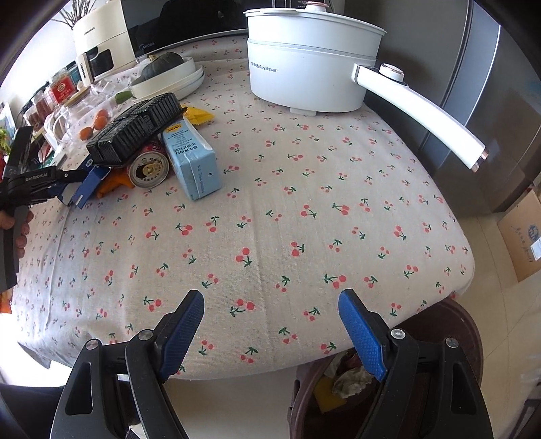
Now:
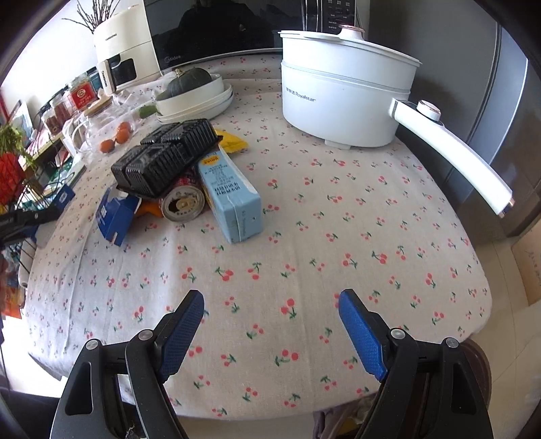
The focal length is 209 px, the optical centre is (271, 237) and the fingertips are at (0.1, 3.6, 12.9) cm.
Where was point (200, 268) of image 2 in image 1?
[162, 226]
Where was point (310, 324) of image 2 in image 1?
[266, 273]
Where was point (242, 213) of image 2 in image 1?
[197, 168]
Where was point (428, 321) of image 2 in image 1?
[400, 274]
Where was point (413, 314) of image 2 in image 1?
[381, 265]
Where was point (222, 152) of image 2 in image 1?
[186, 121]
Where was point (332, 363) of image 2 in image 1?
[290, 314]
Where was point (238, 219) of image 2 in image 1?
[194, 174]
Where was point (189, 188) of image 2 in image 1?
[154, 154]
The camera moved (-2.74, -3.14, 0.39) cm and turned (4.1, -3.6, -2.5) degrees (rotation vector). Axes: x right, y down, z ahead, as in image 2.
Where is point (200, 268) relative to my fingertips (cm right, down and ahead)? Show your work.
Same point in image 1: (162, 226)
Lens distortion: too large to triangulate
Depth by eye ≈ 18.9 cm
Right of the camera ≈ -6.8 cm
Down from the camera ≈ 3.0 cm
From the fingertips = (right, down, depth) - fingertips = (-6.8, 3.0, 18.9) - (0.1, 3.6, 12.9) = (-6.9, -0.6, 6.0) cm
Between the fingers? no
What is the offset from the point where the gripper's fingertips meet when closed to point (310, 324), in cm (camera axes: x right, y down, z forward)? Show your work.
Same point in image 1: (266, 273)
Lens distortion: too large to triangulate
Depth by eye ≈ 15.8 cm
Right of the camera ≈ 3.2 cm
Down from the camera ≈ 7.1 cm
From the fingertips = (right, down, depth) - fingertips = (3.2, 7.1, 15.8) - (0.1, 3.6, 12.9) = (3.1, 3.5, 2.9) cm
Between the fingers? no
